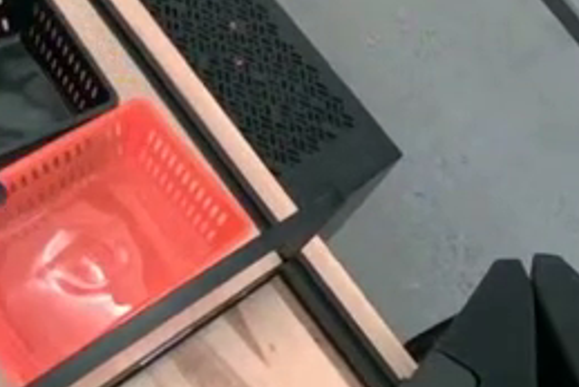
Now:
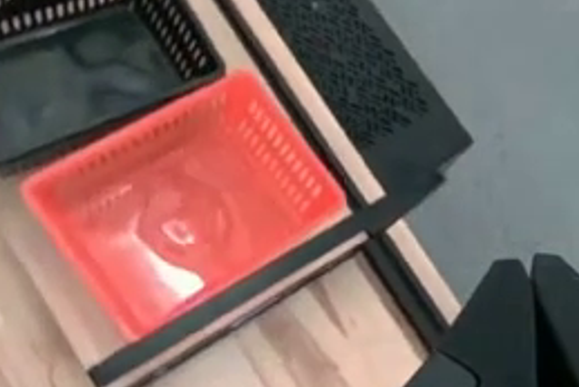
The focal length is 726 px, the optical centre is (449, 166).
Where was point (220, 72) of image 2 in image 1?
[113, 101]
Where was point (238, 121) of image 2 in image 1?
[137, 151]
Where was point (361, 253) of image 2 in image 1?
[277, 277]
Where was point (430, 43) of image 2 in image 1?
[362, 56]
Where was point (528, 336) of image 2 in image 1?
on the gripper
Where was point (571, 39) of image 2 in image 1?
[504, 44]
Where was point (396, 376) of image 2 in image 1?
out of view
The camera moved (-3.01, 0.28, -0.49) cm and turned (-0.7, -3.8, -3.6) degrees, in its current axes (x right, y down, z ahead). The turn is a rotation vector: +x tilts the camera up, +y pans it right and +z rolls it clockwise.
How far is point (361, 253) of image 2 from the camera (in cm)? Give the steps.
Same point in image 1: (277, 277)
Lens distortion: small
With the camera's turn undone = (277, 277) rotated by (0.7, 3.8, 3.6) degrees = (321, 257)
Parallax in x = 321 - 361 = -40 px
Pixels from centre = 321 - 449 = -128 px
Depth = (focal length · move right - pixels from centre · move ahead) / parallax = (726 · (-3.01) - (-128) · (-0.49)) / (-40) = (-2185.26 - 62.72) / (-40) = -2247.98 / (-40) = 56.2 cm
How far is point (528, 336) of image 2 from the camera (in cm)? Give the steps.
Same point in image 1: it moves with the camera, so can't triangulate
Depth ≈ 7.8 cm
